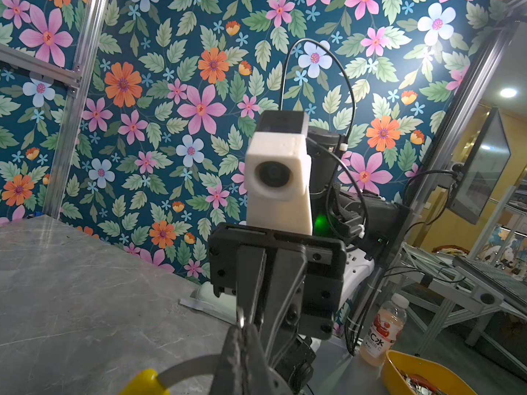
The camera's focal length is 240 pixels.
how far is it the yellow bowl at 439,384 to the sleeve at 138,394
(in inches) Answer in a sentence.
Measured point to point, the yellow bowl at 439,384 and the sleeve at 138,394 are 36.1 inches apart.
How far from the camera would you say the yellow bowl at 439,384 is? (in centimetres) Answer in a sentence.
The distance from the camera to the yellow bowl at 439,384 is 67.8 centimetres.
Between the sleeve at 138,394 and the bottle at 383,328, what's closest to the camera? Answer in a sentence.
The nearer to the camera, of the sleeve at 138,394 and the bottle at 383,328, is the sleeve.
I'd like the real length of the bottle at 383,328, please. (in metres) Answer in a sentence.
From one end to the other, the bottle at 383,328 is roughly 0.199 metres.
